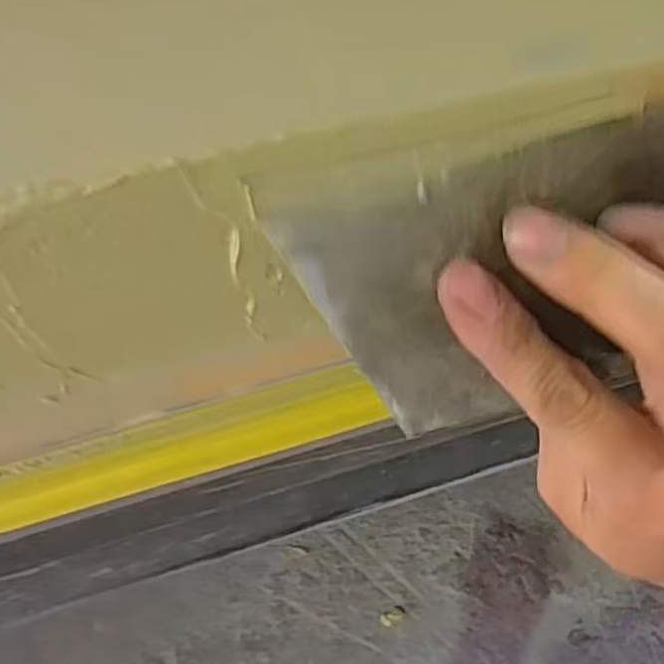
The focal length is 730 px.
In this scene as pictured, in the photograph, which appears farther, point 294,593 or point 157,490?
point 294,593

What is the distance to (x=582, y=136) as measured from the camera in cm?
18.2

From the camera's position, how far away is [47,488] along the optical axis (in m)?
0.240

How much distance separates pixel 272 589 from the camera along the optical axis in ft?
2.341

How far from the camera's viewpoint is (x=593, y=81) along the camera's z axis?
176mm

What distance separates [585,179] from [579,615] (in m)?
0.558

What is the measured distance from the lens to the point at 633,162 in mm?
188

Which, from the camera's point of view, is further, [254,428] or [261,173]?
[254,428]

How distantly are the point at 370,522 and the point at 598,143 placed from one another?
61.1 cm

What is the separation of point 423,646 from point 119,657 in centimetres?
28.5

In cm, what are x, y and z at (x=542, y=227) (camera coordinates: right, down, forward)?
(5.2, -2.4, 18.1)

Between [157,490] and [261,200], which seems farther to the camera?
[157,490]

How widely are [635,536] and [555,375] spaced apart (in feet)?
0.187

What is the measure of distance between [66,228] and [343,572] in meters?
0.607

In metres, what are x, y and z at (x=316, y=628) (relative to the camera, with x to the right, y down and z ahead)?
(-0.016, 0.287, 0.675)

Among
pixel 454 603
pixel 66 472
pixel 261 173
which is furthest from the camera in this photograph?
pixel 454 603

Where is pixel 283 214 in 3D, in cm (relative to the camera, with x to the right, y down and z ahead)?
(-0.9, -2.4, 17.5)

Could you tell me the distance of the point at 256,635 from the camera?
0.679 m

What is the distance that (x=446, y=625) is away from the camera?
2.135ft

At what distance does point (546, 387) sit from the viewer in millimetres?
188

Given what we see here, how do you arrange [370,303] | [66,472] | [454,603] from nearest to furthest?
[370,303], [66,472], [454,603]

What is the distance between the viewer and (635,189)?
0.190 m

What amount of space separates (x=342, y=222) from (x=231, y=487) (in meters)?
0.131
